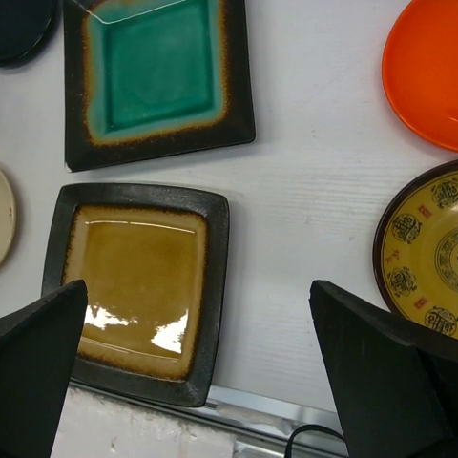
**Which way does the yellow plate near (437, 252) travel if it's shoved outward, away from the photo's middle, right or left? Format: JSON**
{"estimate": "right"}

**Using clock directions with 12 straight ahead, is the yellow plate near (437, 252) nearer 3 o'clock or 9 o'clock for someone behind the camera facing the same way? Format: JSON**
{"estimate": "3 o'clock"}

